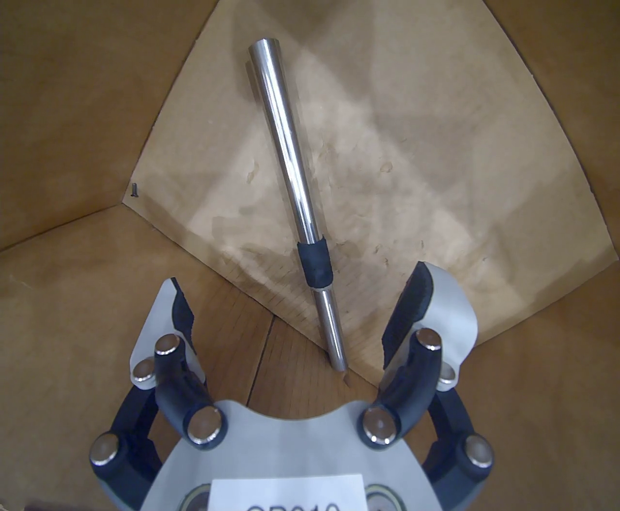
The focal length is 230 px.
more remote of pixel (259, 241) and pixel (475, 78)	pixel (259, 241)
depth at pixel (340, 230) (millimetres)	170
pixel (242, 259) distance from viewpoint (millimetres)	193
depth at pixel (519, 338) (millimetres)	183
